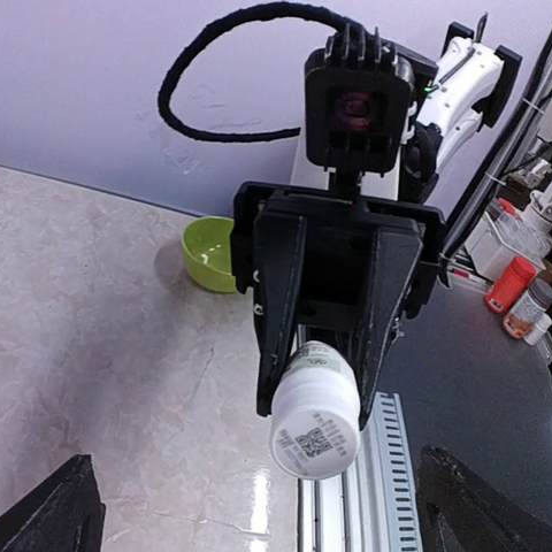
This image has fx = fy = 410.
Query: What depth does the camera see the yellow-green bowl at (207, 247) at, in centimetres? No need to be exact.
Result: I'd estimate 53 cm.
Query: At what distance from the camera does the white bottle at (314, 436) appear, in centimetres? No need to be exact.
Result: About 10 cm from the camera.
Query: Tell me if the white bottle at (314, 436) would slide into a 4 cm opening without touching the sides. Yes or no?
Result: yes
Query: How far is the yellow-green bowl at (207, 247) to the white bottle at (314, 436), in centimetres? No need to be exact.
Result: It's about 44 cm.
